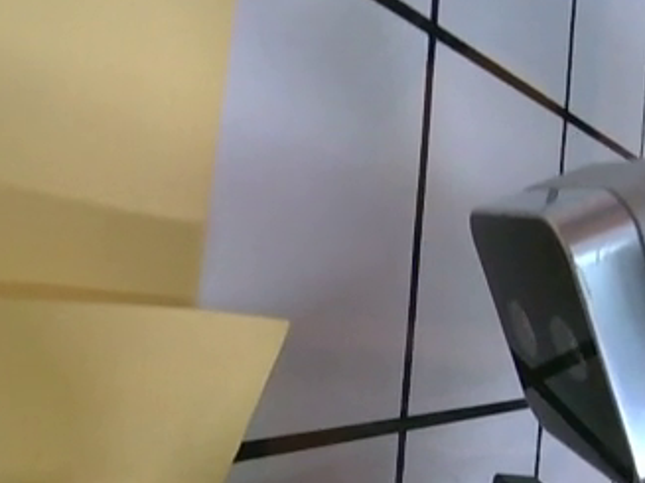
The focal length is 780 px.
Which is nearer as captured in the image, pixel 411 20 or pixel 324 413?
pixel 324 413

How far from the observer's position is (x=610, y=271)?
10.4cm

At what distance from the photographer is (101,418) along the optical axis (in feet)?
0.382

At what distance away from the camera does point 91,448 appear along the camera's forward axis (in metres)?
0.115

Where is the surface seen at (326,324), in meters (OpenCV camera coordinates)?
(0.001, 0.018, 0.171)

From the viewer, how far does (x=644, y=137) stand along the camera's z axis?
374 millimetres

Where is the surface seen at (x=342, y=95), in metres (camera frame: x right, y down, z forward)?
(0.004, -0.031, 0.175)

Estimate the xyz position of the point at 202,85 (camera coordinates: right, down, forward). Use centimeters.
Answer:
(-2.1, -2.7, 13.9)

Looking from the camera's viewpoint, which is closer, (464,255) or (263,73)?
(263,73)

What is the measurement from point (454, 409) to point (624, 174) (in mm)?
123

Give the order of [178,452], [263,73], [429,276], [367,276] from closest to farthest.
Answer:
[178,452], [263,73], [367,276], [429,276]

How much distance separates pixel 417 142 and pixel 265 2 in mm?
64

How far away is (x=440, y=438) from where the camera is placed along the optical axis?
0.218 meters

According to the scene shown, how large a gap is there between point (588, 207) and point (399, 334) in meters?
0.097

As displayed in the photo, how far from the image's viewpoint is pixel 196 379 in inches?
5.16

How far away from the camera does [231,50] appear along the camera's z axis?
0.145 m

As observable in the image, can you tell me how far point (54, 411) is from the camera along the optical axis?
11.0 cm

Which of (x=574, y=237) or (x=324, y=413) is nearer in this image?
(x=574, y=237)

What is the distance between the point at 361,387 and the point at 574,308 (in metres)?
0.082

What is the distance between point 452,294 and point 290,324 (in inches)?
2.90

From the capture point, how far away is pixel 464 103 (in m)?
0.224

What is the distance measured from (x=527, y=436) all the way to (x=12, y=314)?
0.209m

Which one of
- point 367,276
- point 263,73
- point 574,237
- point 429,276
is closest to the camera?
point 574,237
